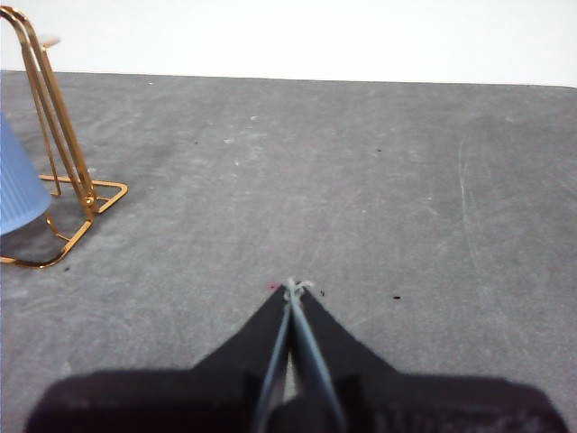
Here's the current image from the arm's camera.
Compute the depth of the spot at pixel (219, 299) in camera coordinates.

I'd say 285 mm.

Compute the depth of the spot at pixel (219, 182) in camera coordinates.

I'd say 416 mm.

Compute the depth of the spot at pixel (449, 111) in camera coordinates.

I'd say 588 mm.

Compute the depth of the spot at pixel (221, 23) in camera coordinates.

I'd say 683 mm.

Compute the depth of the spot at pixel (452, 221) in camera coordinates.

I'd say 362 mm.

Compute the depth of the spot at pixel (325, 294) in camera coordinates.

I'd say 290 mm.

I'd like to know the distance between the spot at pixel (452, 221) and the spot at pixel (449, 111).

286 mm

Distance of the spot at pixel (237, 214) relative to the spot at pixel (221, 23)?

Approximately 452 mm.

